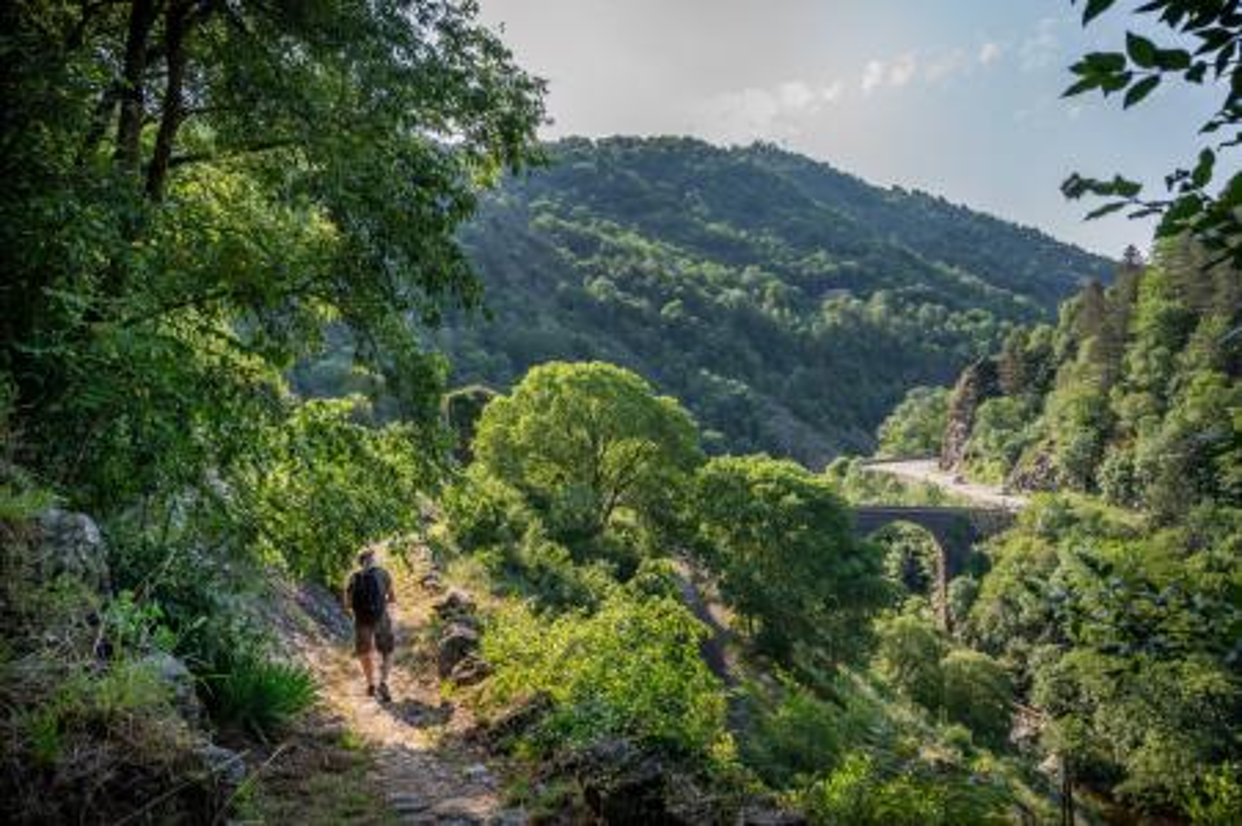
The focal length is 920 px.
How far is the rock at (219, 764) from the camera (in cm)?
407.8
